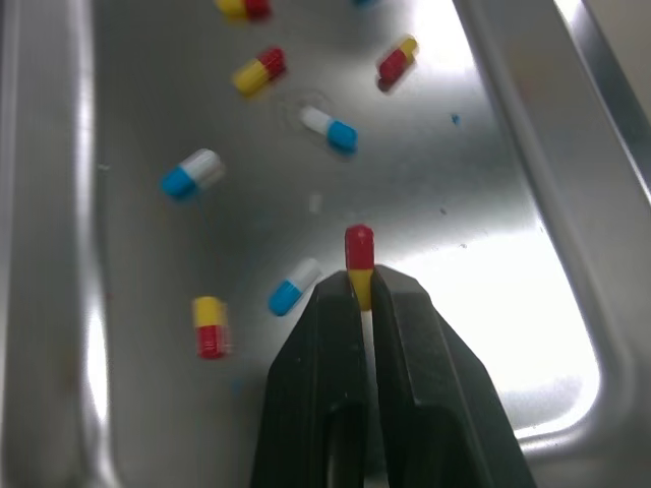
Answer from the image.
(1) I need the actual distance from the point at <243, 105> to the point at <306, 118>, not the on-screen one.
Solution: Straight line: 2.5 centimeters.
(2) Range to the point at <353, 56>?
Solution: The point at <353, 56> sits about 15.0 centimeters away.
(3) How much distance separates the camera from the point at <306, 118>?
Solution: I'd estimate 14.4 centimeters.
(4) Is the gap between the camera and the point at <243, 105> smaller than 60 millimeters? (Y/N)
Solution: N
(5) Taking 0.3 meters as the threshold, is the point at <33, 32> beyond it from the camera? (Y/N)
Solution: N
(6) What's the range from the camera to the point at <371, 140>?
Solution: Maybe 13.8 centimeters.
